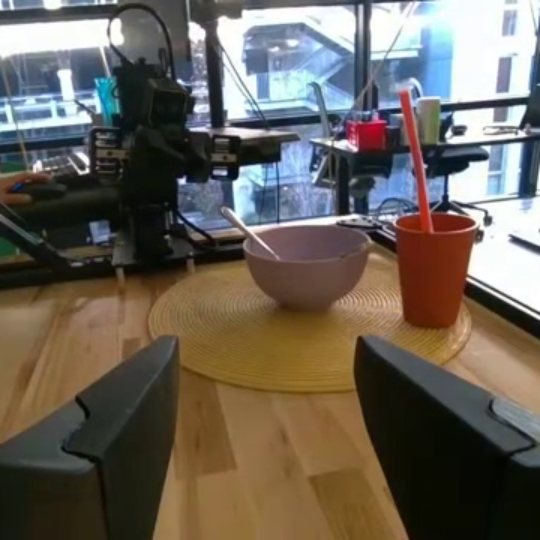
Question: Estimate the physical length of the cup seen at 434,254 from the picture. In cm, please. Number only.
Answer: 12.5

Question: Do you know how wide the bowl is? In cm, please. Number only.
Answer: 12.6

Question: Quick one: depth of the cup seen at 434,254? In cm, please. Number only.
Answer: 47.4

